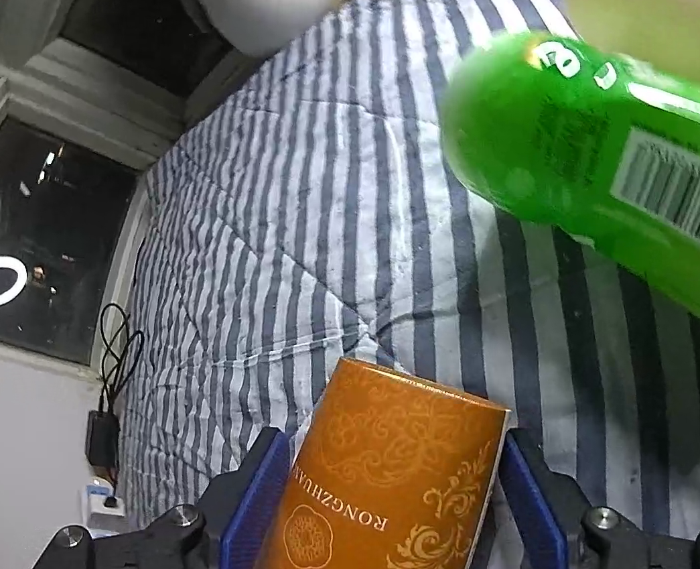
Operator: Measure point x=411, y=279 to point x=350, y=296, straight line. [millimetres] Digits only.
Robot: 37
Operator: I need to know which is nearer the camera, point x=380, y=459 or point x=581, y=313.
Robot: point x=380, y=459
Operator: What distance is point x=232, y=506 from the camera at in millimetres? Digits only.
Robot: 80
Operator: What is the distance between the camera and point x=532, y=448 in millimetres? Digits only.
Robot: 96
